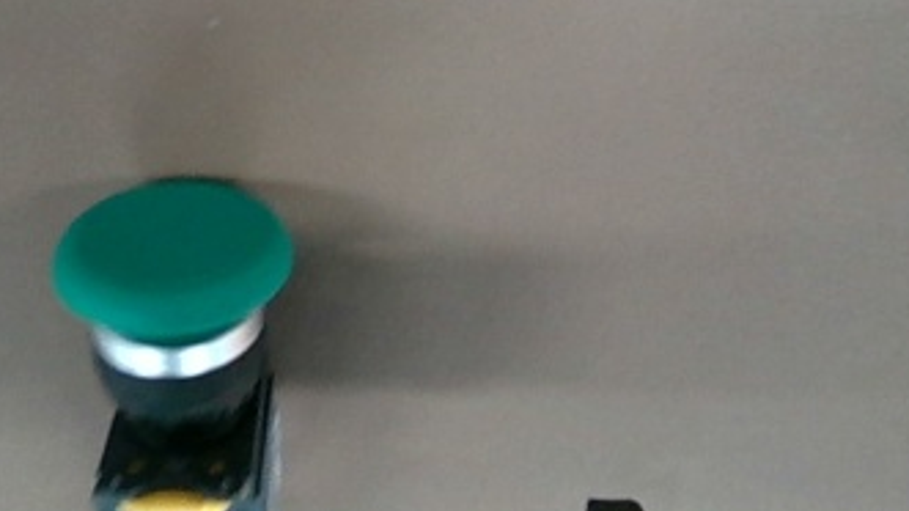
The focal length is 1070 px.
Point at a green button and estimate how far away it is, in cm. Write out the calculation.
Location: (166, 262)
Edges: (62, 299), (283, 225)
Size in the image = √((283 - 62)² + (299 - 225)²) = 233 px
Actual size ≈ 3.8 cm
Distance from the camera = focal length · actual size / size in the image = 1070 · 3.8 / 233 = 17.5 cm
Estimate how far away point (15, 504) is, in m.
0.227
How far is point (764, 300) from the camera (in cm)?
20.0
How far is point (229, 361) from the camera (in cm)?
17.5
